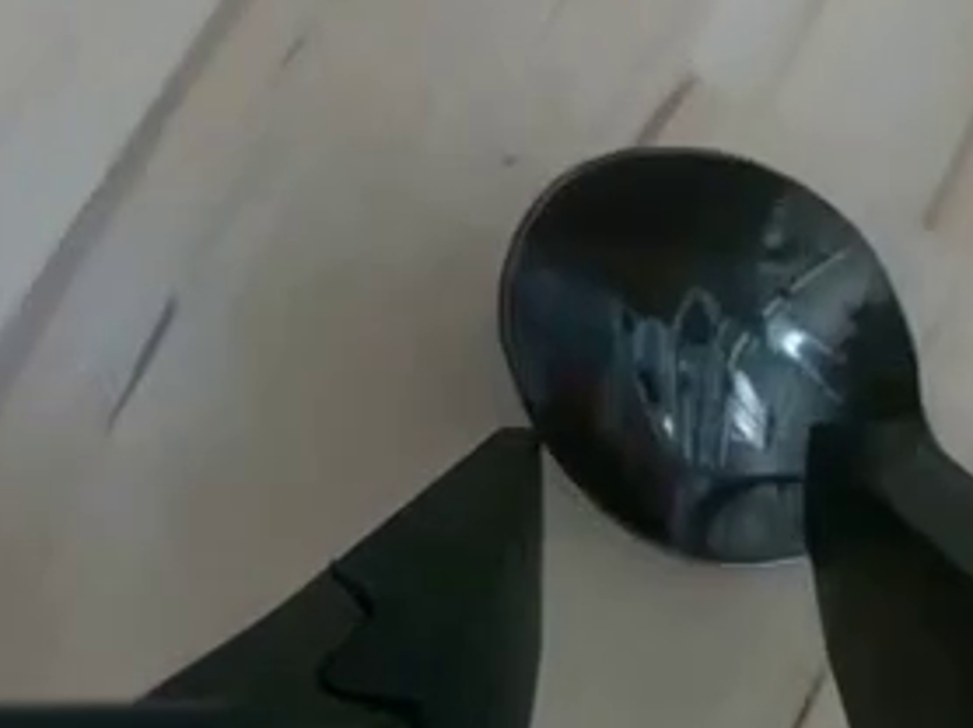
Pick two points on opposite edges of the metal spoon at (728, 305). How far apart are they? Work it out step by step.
Physical size ≈ 3.9 cm
Endpoints: (581, 485), (818, 196)
Size in the image = √((818 - 581)² + (485 - 196)²) = 374 px
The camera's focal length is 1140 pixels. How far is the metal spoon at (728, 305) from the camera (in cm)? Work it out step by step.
Depth = focal length × physical size / size in the image = 1140 × 3.9 / 374 = 11.9 cm
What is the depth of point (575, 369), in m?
0.113
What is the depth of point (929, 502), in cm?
8.7
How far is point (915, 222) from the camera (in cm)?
12.9
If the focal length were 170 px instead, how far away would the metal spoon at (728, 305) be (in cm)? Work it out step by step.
Depth = focal length × physical size / size in the image = 170 × 3.9 / 374 = 1.8 cm
